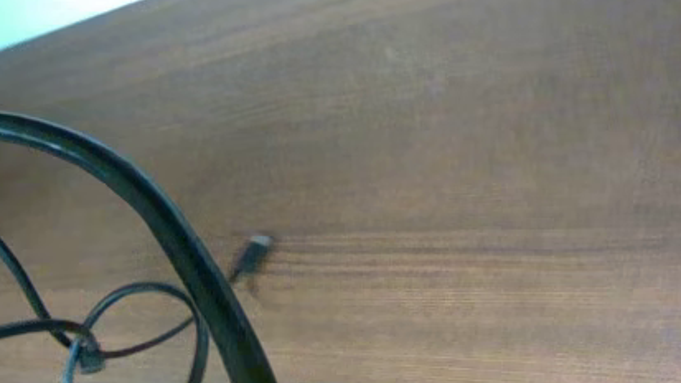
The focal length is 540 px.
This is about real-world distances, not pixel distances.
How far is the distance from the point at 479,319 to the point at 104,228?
42.0 cm

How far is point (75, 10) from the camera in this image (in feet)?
2.538

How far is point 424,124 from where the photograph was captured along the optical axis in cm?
49.2

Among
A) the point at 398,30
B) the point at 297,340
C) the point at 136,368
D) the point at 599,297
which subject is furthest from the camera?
the point at 398,30

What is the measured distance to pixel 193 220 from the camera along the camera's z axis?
0.546 metres

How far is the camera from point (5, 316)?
59.4 centimetres

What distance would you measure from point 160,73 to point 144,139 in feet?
0.315

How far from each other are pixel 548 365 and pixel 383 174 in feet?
0.666

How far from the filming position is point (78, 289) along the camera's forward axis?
0.568 meters

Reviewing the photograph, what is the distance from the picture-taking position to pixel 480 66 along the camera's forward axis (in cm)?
49.5

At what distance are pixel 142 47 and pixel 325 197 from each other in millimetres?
380

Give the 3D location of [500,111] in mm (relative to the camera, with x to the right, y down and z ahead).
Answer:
(133, -67, 471)

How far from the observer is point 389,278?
0.444 meters

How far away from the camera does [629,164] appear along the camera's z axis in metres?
0.414

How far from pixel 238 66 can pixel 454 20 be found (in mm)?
242

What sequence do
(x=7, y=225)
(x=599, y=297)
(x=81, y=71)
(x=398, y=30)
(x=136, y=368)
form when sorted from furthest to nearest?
(x=81, y=71), (x=7, y=225), (x=398, y=30), (x=136, y=368), (x=599, y=297)

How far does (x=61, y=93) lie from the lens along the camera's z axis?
73.5 centimetres

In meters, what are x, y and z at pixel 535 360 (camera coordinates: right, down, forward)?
(0.134, 0.118, 0.381)

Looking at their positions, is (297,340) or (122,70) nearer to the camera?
(297,340)

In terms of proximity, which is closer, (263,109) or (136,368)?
(136,368)

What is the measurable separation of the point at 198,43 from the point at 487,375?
0.502 m

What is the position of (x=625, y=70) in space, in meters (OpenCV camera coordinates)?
(0.221, -0.094, 0.446)

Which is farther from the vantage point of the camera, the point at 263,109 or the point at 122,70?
the point at 122,70
